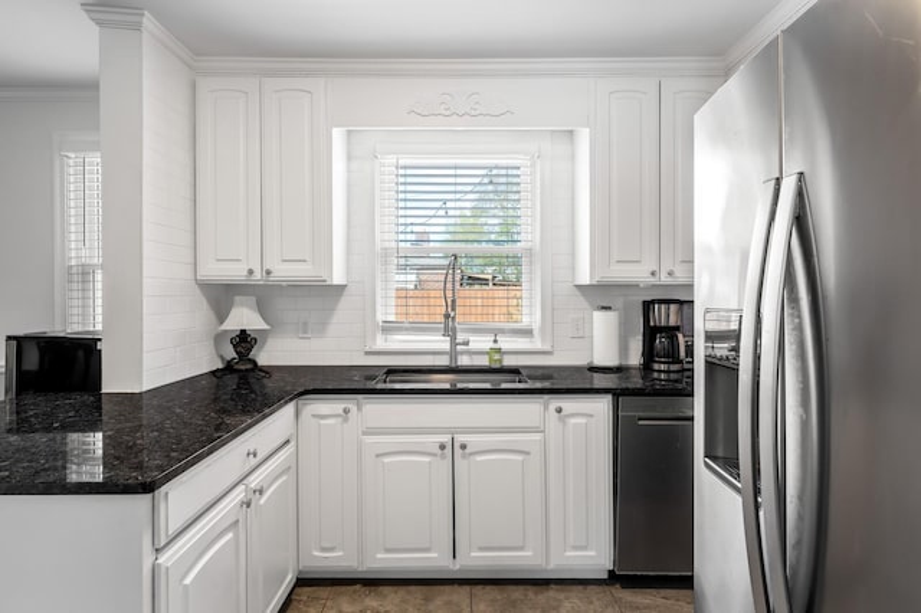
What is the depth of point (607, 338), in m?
3.164
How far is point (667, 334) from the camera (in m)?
3.004
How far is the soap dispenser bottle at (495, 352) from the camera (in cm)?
318.9
